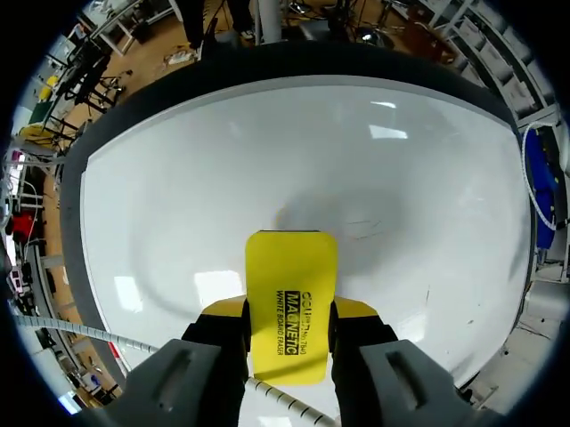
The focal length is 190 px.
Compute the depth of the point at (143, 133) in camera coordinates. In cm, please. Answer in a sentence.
The z-distance from the camera to the point at (143, 133) is 15.2 cm.
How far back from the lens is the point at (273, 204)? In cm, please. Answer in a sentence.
The z-distance from the camera to the point at (273, 204) is 14.9 cm.
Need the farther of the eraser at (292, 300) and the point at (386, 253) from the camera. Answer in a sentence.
Between the point at (386, 253) and the eraser at (292, 300), the one that lies farther from the camera is the point at (386, 253).
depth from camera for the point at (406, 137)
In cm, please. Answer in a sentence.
The point at (406, 137) is at a depth of 14.8 cm.
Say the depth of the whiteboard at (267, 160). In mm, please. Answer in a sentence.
The whiteboard at (267, 160) appears at a camera distance of 150 mm.
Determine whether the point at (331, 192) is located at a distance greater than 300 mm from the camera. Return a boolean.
False
